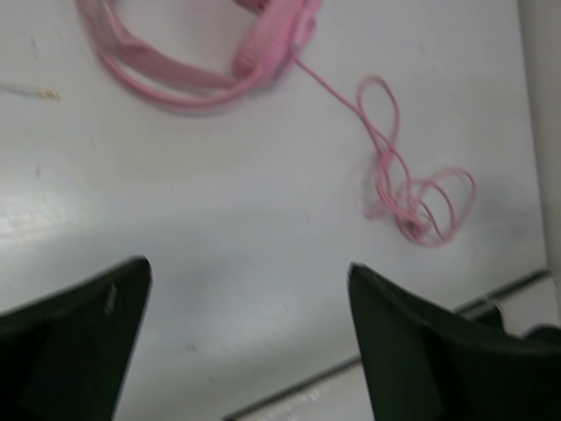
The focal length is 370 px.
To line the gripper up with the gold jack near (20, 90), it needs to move 19.5 cm left.
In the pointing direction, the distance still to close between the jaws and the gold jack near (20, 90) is 19.2 cm.
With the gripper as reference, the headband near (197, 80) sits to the left.
